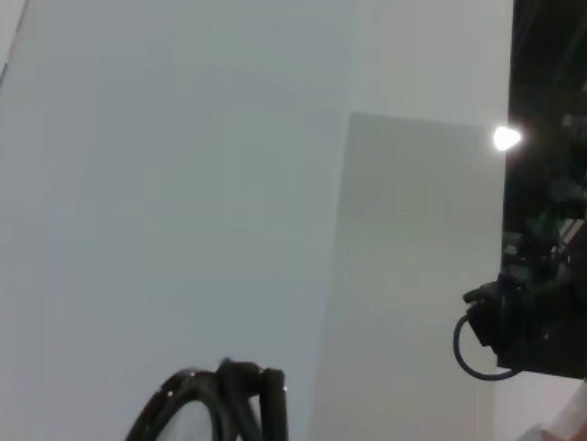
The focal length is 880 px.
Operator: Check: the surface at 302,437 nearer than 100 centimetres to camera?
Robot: Yes
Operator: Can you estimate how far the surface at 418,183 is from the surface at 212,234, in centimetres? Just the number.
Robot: 129.7
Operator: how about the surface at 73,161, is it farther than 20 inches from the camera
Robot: Yes
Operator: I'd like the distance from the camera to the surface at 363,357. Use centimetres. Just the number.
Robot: 189.0
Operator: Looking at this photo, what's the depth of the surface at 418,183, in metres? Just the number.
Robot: 2.117
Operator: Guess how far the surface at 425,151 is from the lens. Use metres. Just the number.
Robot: 2.162
